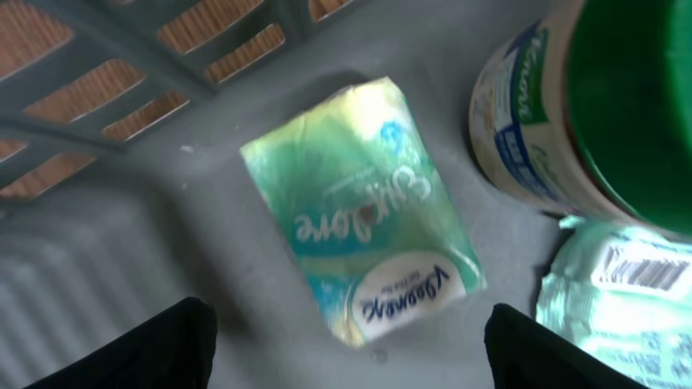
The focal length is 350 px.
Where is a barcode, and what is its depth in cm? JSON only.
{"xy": [650, 273], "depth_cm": 11.3}
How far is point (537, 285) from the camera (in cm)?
13.3
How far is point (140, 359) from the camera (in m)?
0.067
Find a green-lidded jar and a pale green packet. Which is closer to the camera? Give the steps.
Green-lidded jar: at (582, 98), depth ≈ 6.5 cm
Pale green packet: at (344, 174), depth ≈ 10.2 cm
Comparison: 6.5 < 10.2
Closer: green-lidded jar
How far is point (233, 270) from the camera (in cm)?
13.5
